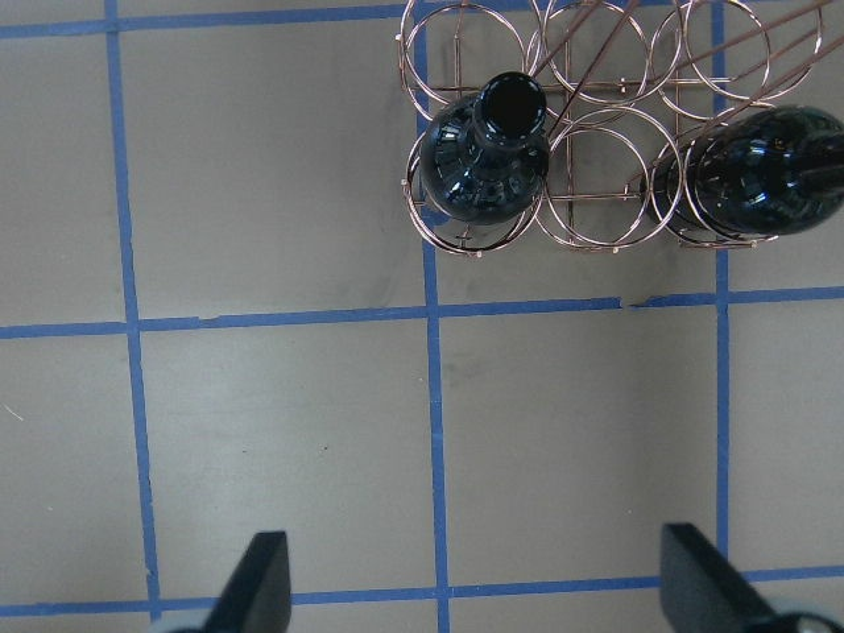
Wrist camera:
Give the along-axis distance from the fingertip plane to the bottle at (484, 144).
3.9 in or so.
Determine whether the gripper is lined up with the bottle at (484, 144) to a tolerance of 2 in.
No.
